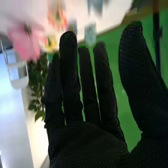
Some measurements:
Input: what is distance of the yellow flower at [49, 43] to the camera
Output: The depth is 0.27 metres.
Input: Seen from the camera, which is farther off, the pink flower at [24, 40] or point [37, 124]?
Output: Point [37, 124] is further.
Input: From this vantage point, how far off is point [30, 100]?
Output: I'd estimate 2.56 metres.
